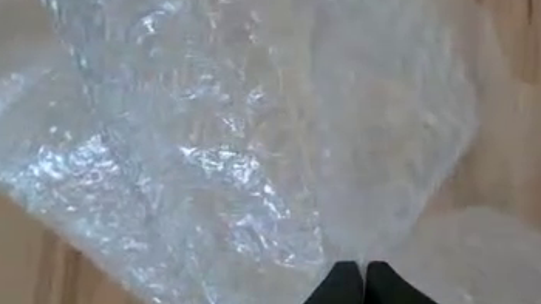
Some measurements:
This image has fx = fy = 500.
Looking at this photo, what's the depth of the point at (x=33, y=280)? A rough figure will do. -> 31 centimetres
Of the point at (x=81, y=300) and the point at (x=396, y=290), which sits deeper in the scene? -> the point at (x=81, y=300)
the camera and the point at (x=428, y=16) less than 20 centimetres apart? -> no
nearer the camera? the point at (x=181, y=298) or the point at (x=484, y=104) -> the point at (x=181, y=298)
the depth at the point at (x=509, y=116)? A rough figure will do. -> 43 centimetres
